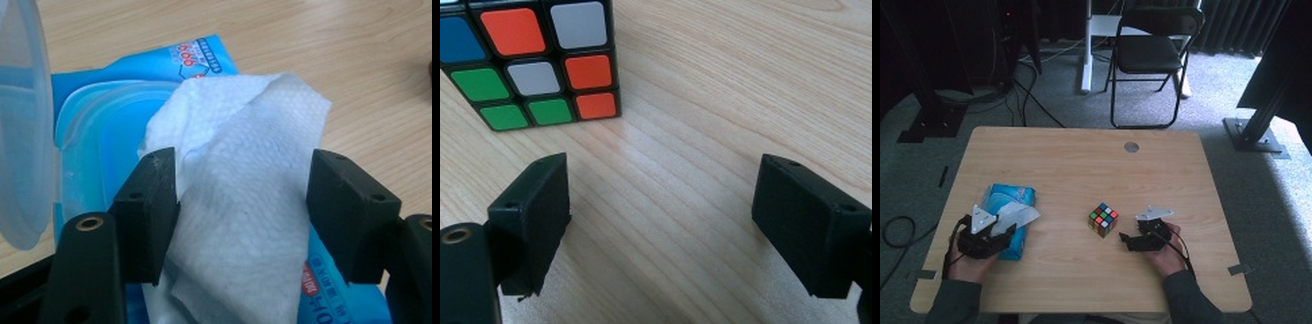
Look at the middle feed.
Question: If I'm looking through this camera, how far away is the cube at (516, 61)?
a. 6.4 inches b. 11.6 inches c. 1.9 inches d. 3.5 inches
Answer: d

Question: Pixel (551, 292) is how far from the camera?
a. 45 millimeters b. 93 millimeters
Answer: b

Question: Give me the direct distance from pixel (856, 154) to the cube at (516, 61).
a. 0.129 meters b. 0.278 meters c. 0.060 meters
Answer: a

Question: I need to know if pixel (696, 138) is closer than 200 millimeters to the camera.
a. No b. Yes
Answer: b

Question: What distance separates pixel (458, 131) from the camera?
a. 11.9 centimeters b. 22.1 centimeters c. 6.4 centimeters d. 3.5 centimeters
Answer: a

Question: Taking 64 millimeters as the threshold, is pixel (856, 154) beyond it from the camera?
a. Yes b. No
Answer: a

